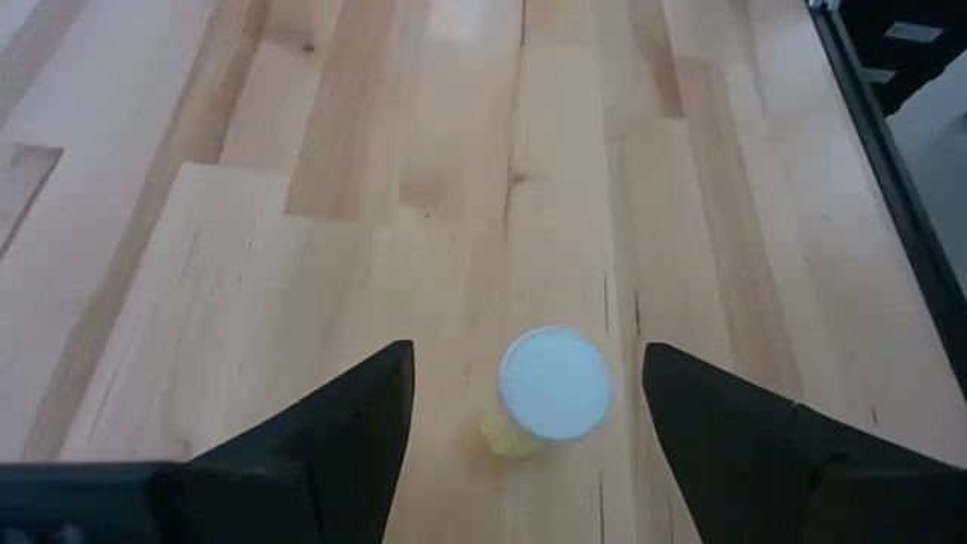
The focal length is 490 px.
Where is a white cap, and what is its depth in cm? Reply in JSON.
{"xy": [555, 383], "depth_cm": 11.1}
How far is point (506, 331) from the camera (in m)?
0.178
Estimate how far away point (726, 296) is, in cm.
19.8
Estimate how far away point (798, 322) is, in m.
0.198
